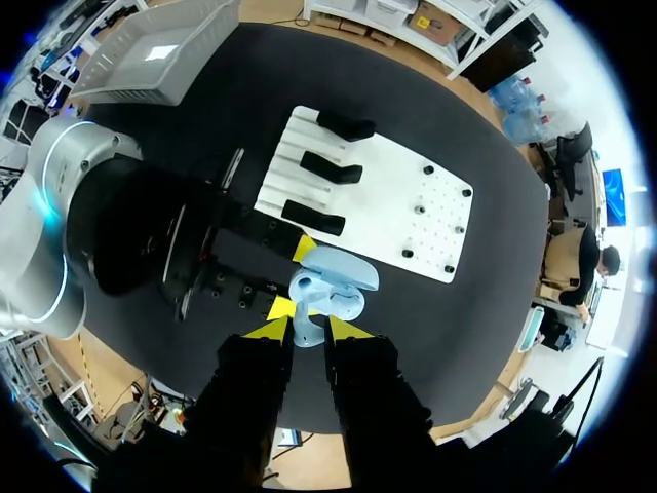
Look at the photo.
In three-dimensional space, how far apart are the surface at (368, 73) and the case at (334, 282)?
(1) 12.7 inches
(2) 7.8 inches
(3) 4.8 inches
(1)
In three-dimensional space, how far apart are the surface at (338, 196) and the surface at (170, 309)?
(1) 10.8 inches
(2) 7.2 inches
(1)
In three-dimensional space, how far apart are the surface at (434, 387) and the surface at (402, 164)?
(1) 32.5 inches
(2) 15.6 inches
(2)
